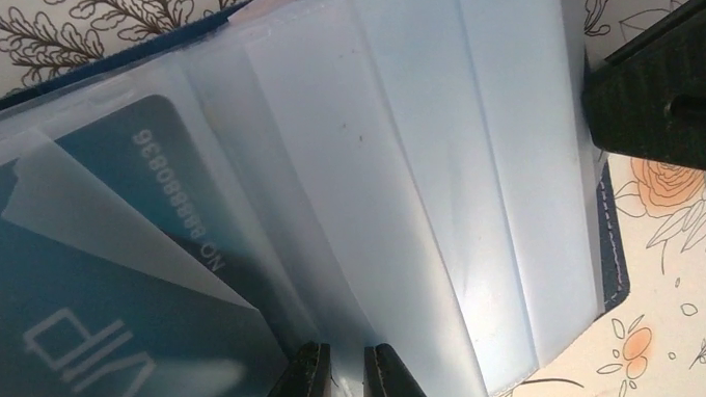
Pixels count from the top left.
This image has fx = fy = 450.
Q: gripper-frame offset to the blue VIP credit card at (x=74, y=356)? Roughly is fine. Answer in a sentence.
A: Expressed in the hand's own frame, the displacement to the blue VIP credit card at (x=74, y=356) is 44 mm left, 20 mm up and 18 mm back.
